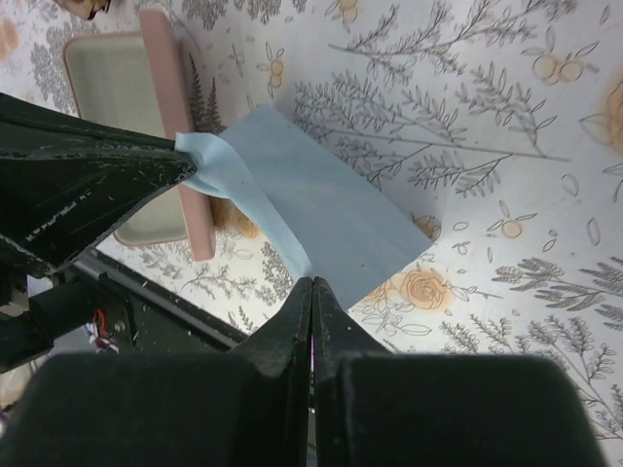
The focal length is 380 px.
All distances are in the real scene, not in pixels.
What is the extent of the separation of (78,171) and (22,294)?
0.187 ft

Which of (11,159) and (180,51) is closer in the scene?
(11,159)

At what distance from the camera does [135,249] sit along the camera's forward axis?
1.374ft

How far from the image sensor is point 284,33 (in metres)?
0.231

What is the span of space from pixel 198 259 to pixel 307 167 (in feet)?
0.350

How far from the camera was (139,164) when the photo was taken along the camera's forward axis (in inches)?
6.70

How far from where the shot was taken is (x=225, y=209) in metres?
0.315

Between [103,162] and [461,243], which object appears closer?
[103,162]

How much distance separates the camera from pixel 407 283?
0.243 metres

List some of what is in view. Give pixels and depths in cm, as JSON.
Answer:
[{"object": "cloth", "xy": [326, 198], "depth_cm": 20.2}]

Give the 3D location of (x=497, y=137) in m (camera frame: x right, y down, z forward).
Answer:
(0.090, -0.049, 0.186)

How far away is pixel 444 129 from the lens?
0.652 ft

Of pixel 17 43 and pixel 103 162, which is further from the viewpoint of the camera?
pixel 17 43

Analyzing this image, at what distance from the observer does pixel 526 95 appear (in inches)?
6.85

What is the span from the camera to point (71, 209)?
0.165 metres

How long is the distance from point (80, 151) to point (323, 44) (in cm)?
14.3

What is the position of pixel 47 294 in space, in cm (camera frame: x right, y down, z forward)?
(-34.0, 7.2, 47.9)

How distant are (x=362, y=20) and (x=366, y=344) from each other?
18.6 cm
